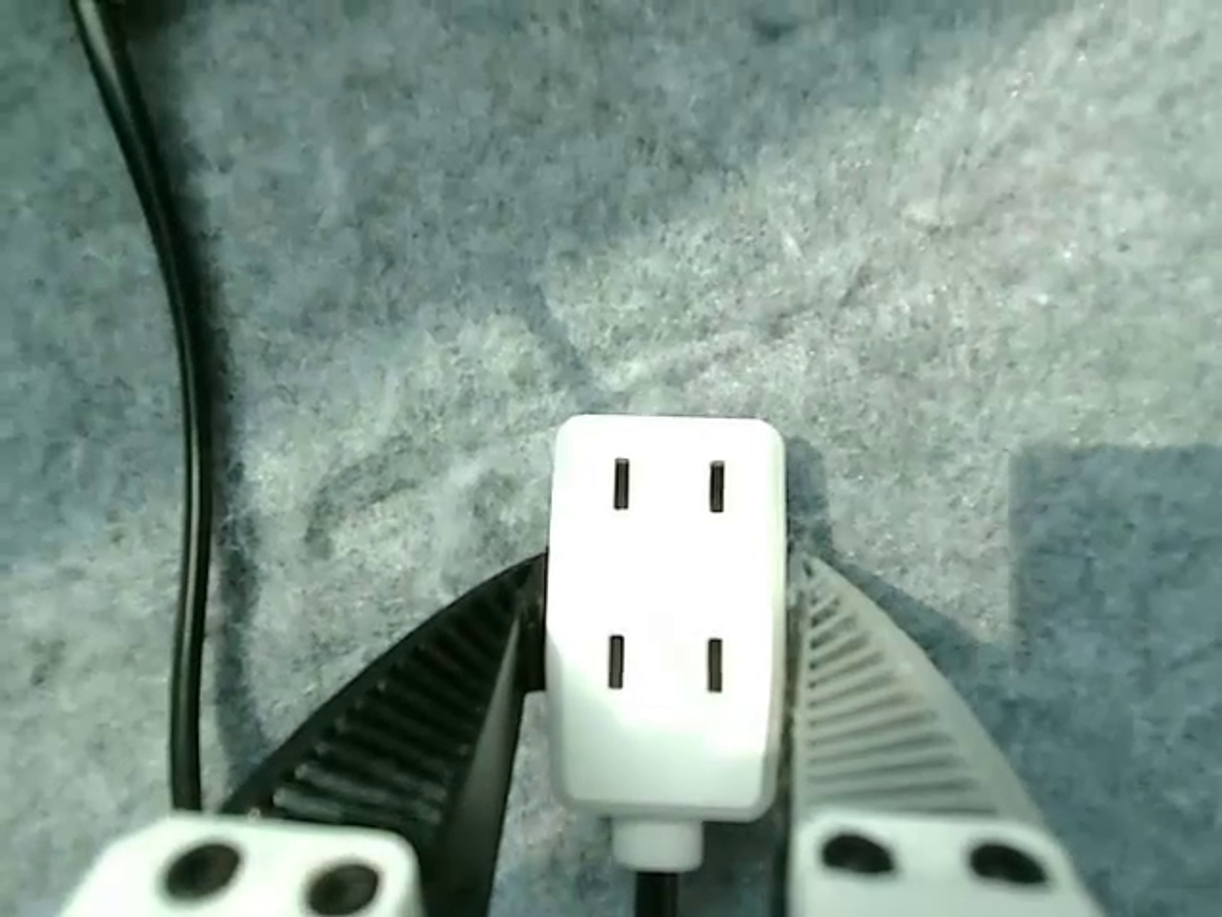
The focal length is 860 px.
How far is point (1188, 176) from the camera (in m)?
0.118
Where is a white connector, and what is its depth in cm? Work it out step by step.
Pixel: (669, 505)
Opposite edges: (665, 417), (665, 870)
Size in pixels = 870 - 417 = 453 px
Physical size ≈ 5.8 cm
Depth = focal length × physical size / size in pixels = 860 × 5.8 / 453 = 11.0 cm
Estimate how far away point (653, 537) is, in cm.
11.1
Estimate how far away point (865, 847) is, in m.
0.076
